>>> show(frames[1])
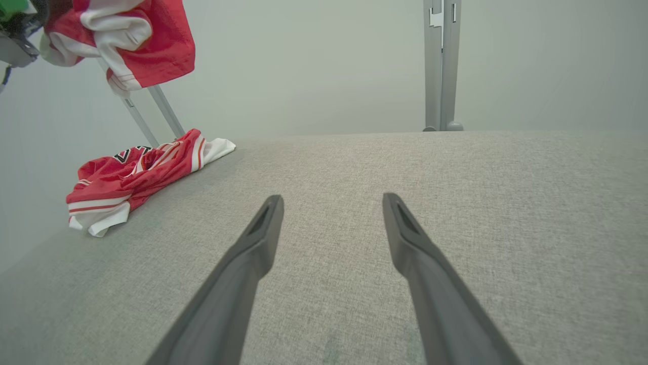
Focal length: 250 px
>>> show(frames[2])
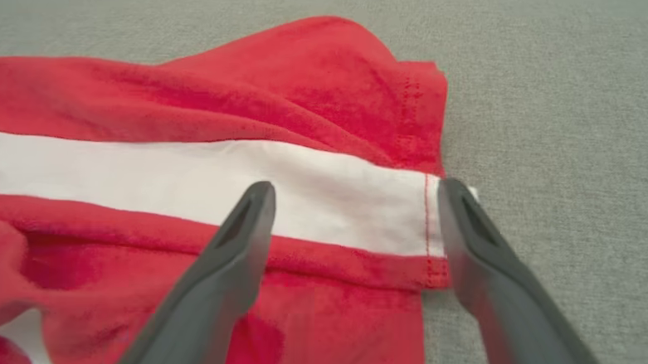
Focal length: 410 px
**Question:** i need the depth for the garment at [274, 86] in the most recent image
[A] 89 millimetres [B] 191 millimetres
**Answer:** [B]

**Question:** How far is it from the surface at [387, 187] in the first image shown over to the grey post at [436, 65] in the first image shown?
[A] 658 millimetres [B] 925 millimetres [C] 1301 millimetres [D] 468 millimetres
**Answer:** [D]

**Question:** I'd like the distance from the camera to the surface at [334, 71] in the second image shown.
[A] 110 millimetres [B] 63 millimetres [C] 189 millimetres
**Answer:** [C]

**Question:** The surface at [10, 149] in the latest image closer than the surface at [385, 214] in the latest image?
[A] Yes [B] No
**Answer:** [B]

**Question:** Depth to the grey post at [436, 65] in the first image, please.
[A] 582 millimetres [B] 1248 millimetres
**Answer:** [A]

